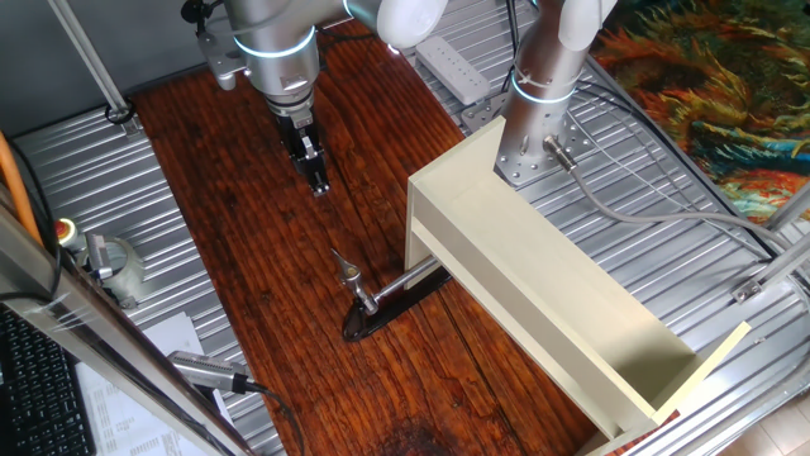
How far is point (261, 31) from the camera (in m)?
0.67
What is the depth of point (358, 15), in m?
0.68
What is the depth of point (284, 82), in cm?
75.1
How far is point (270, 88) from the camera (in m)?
0.76
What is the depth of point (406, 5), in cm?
63.7
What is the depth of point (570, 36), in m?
0.96
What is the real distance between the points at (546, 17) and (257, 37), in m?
0.51
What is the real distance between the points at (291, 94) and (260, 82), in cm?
4.2
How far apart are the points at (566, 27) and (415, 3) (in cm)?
39.9
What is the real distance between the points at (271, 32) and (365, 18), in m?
0.11
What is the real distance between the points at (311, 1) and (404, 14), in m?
0.11
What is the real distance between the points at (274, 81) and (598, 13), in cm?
54.2
